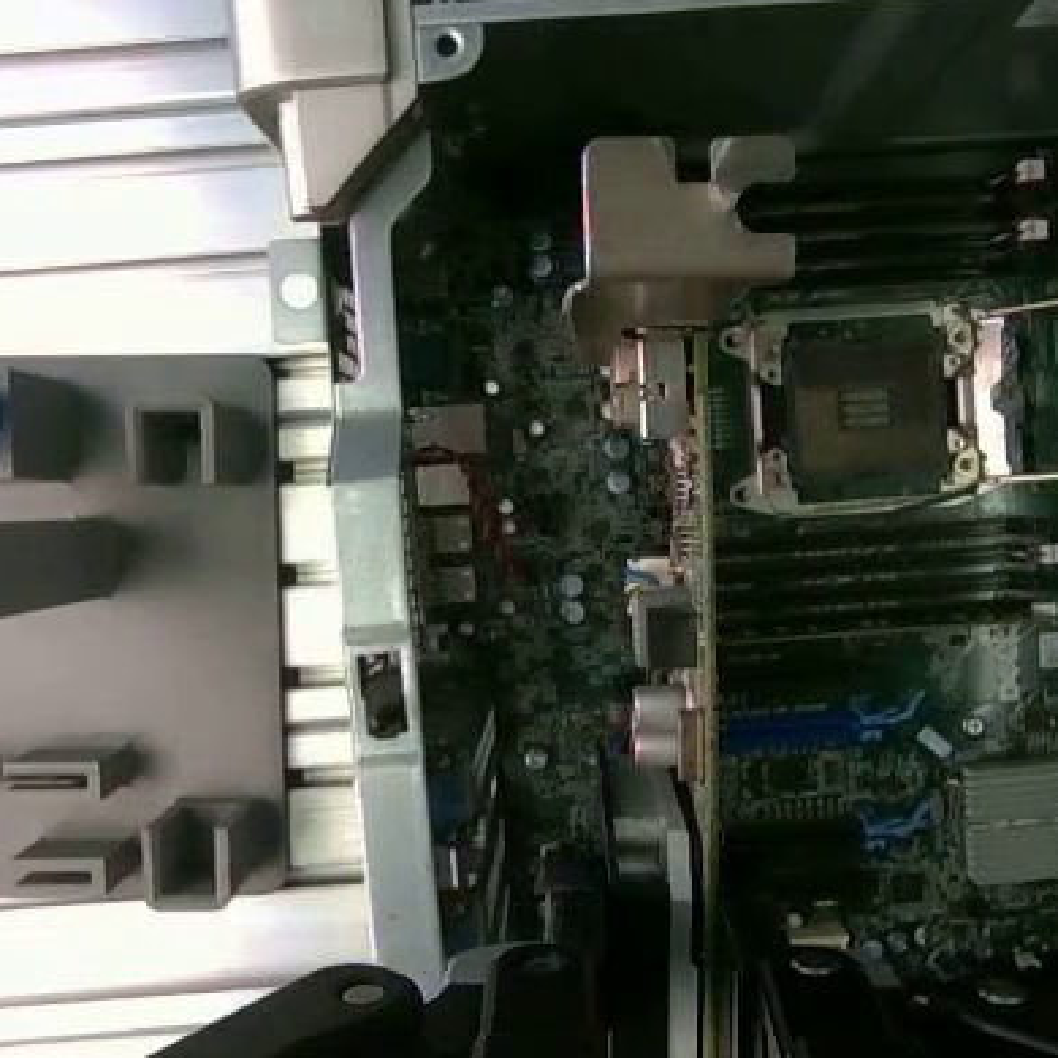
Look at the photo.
<question>If the image were rotated 180 degrees, which side would the metal bracket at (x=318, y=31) be on, left or right?</question>
<answer>right</answer>
<question>Would moving the CPU socket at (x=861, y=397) rightward in the camera view bring it horizontally closer to the metal bracket?</question>
<answer>no</answer>
<question>If this were one lens of a stereo pair, which would show the larger disparity between left and right images: the CPU socket or the metal bracket?</question>
<answer>the metal bracket</answer>
<question>Tapping the CPU socket on its left edge sends it which way, away from the centre or toward the centre of the image?</question>
<answer>away from the centre</answer>
<question>Suppose a sound pulse were emitted from the camera. Which would it hit sooner, the CPU socket or the metal bracket?</question>
<answer>the metal bracket</answer>
<question>After rotating the image 180 degrees, would the metal bracket be shown lower than the CPU socket?</question>
<answer>yes</answer>
